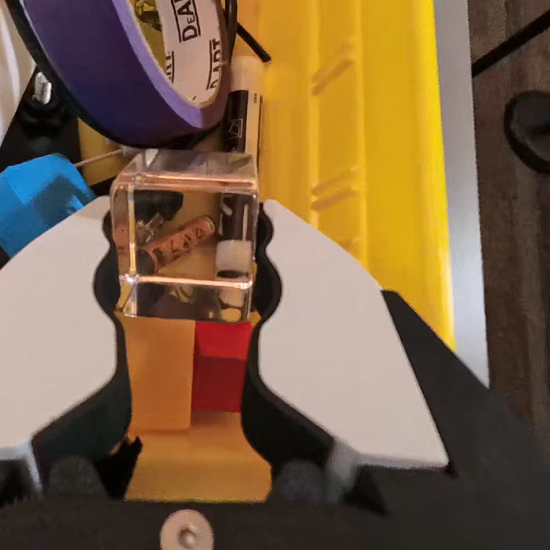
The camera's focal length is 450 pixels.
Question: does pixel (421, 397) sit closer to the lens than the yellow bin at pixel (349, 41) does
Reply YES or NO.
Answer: YES

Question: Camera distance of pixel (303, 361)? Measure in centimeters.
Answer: Approximately 8.2 centimeters.

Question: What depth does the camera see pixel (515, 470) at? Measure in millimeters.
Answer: Somewhere near 73 millimeters.

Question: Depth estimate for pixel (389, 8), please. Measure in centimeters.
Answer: Roughly 13.9 centimeters from the viewpoint.

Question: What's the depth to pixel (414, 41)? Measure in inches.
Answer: It's 5.1 inches away.

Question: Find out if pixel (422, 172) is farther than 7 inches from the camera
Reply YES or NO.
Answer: NO

